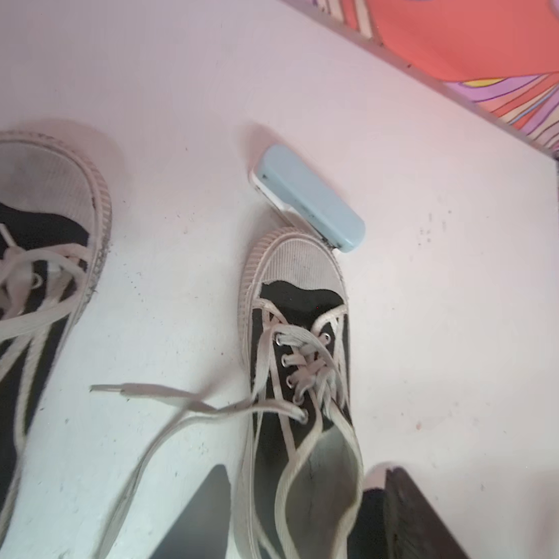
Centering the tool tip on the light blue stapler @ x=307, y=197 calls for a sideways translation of 0.004 m right.
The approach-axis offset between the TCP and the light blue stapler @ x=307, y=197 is 0.213 m.
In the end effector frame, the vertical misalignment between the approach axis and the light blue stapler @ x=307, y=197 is 0.030 m up.
